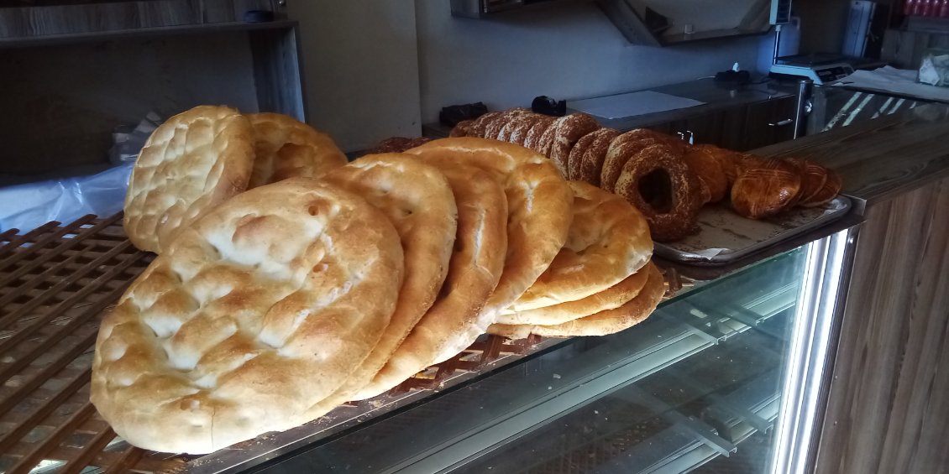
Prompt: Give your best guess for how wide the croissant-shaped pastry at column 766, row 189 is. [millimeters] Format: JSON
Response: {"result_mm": 82}

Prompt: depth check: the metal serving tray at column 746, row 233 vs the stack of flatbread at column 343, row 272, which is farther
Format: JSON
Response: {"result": "metal serving tray"}

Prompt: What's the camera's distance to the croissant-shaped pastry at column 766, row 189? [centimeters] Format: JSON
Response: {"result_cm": 129.7}

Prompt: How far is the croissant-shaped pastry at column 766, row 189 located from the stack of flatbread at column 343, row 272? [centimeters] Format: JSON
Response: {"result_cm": 75.7}

